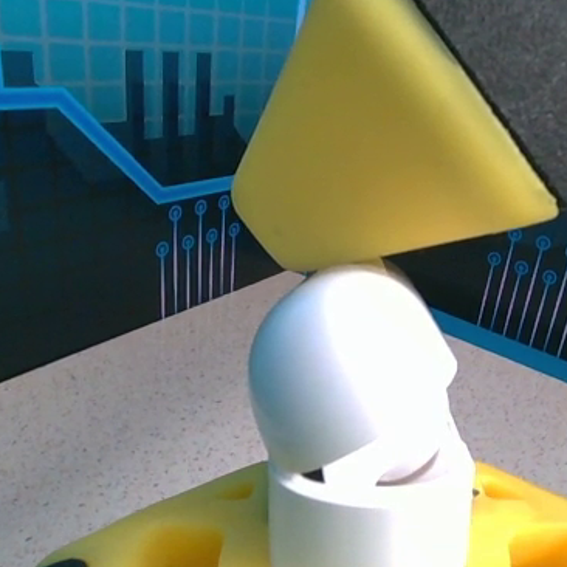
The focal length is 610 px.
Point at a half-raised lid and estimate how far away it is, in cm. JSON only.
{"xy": [350, 372], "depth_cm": 5.4}
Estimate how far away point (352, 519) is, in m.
0.051
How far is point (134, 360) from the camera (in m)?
0.617
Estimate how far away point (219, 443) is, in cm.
51.7
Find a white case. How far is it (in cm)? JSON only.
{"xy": [366, 527], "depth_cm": 5.1}
